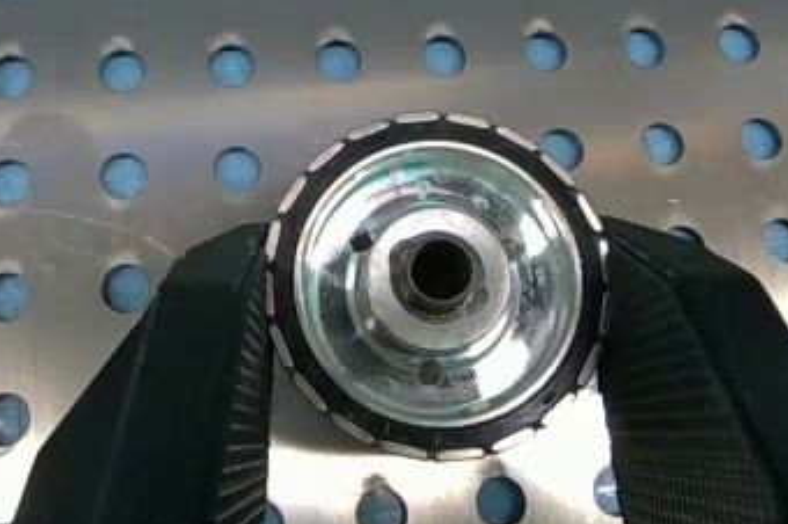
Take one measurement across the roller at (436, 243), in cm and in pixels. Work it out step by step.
Actual size ≈ 3.5 cm
Endpoints: (436, 114), (436, 457)
Size in pixels = 457 − 114 = 343 px
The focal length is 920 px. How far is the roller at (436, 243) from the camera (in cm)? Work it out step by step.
Distance = focal length × actual size / size in pixels = 920 × 3.5 / 343 = 9.4 cm
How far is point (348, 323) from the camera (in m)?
0.093
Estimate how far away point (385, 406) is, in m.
0.091
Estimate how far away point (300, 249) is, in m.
0.095
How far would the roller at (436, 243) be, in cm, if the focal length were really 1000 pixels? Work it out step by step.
Distance = focal length × actual size / size in pixels = 1000 × 3.5 / 343 = 10.2 cm
